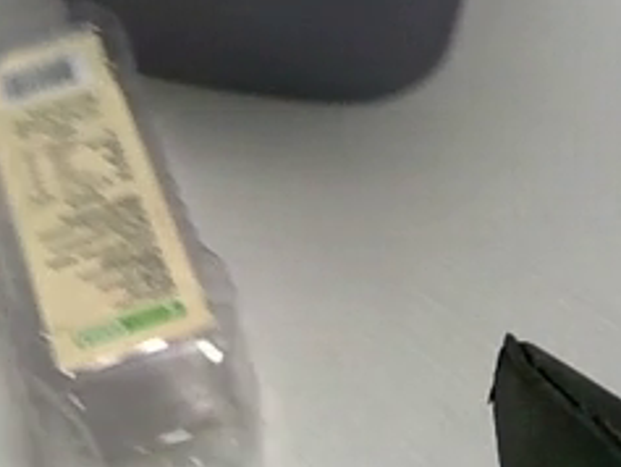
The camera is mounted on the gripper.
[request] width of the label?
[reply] 5.1 centimeters
